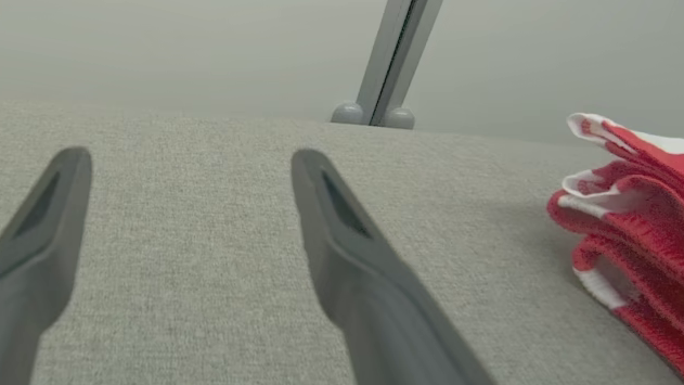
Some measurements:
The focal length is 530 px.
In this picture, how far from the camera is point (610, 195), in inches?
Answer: 11.0 inches.
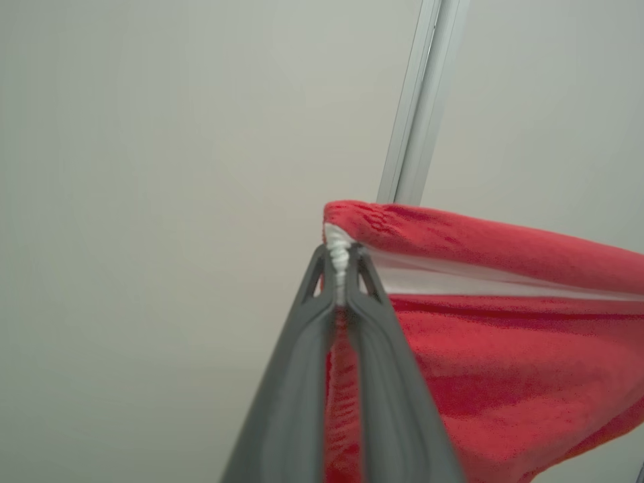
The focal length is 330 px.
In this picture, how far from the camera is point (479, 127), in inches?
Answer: 18.0 inches.
